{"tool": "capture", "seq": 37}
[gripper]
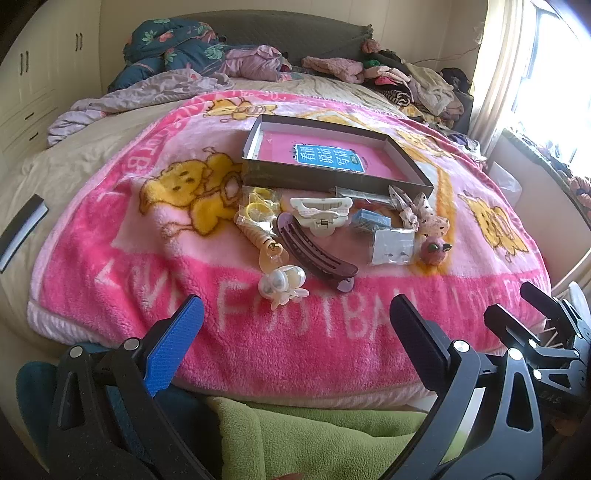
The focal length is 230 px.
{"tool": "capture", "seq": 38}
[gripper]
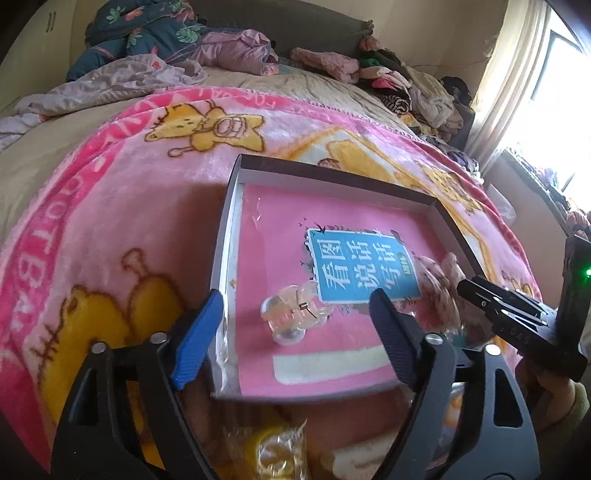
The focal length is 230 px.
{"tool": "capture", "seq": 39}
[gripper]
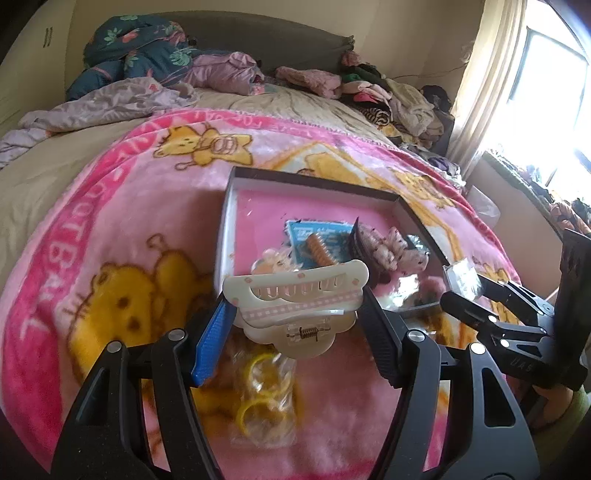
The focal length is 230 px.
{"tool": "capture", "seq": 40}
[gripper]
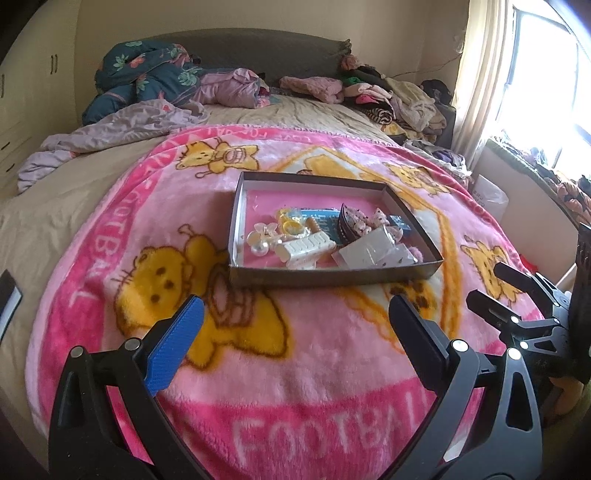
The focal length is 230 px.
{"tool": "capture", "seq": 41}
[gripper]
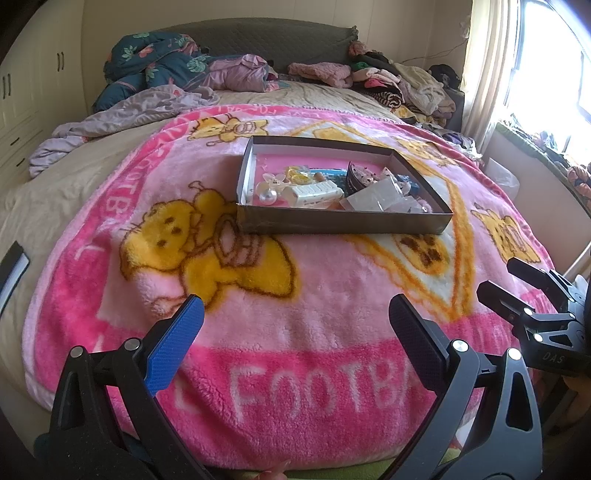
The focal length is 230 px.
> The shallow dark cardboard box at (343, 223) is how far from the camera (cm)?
Close to 26.2 cm.
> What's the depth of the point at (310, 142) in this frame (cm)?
It's roughly 41.7 cm from the lens.
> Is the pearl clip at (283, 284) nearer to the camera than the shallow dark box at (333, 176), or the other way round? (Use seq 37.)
The pearl clip sits closer.
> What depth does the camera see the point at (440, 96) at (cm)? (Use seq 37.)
Depth: 130.2 cm.
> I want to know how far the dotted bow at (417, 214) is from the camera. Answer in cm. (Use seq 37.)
29.6 cm or so.
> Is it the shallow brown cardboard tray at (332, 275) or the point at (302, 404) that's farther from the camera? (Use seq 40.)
The farther one is the shallow brown cardboard tray at (332, 275).
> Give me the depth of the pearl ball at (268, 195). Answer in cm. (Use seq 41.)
Its depth is about 28.9 cm.
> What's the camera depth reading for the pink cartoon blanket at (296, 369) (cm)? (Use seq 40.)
Maybe 20.1 cm.
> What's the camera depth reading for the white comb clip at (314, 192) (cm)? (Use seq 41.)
The depth is 26.7 cm.
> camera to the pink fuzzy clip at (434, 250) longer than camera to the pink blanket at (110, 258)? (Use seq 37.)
yes
